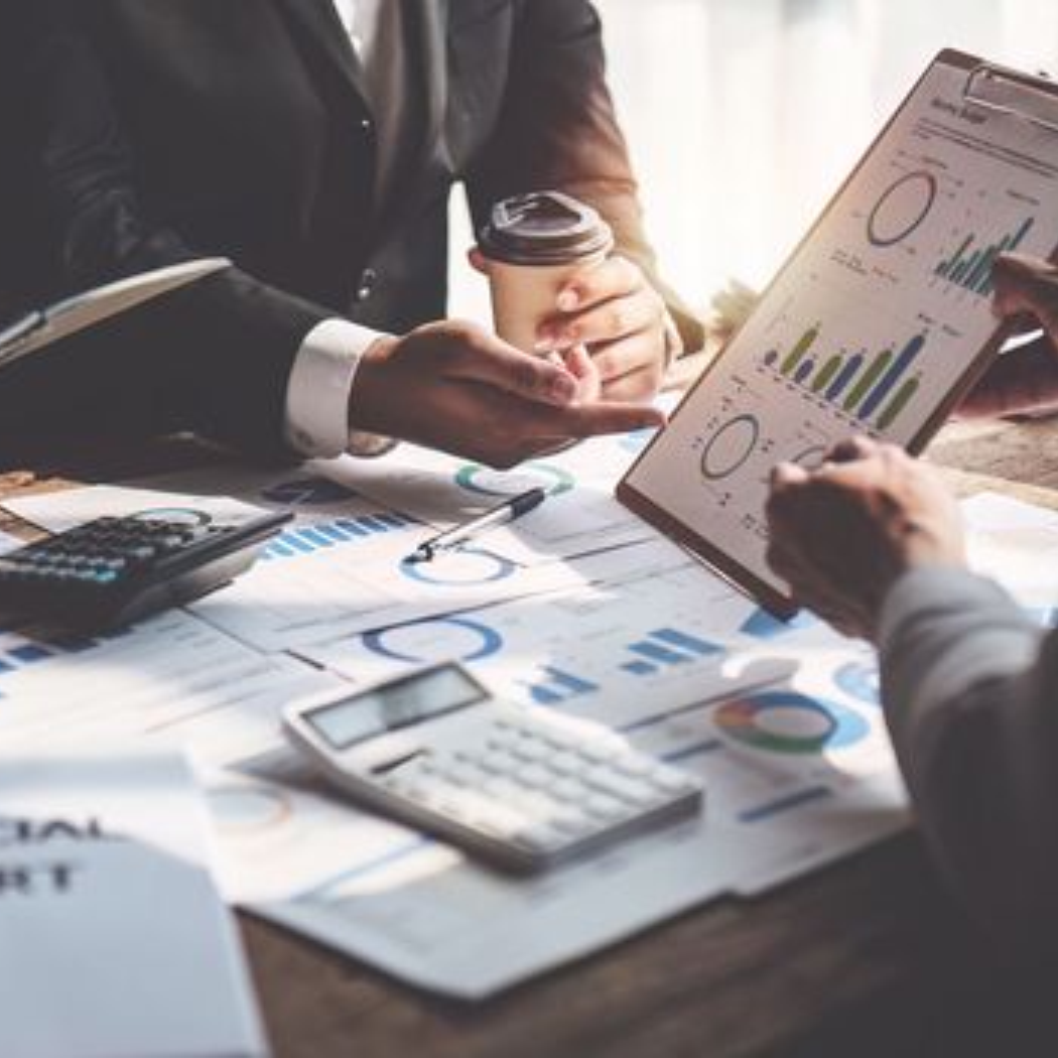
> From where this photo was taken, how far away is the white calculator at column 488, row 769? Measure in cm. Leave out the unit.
106.6
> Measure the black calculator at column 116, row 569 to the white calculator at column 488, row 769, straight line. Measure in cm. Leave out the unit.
23.0
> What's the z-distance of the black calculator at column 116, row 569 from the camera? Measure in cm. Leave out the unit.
122.5
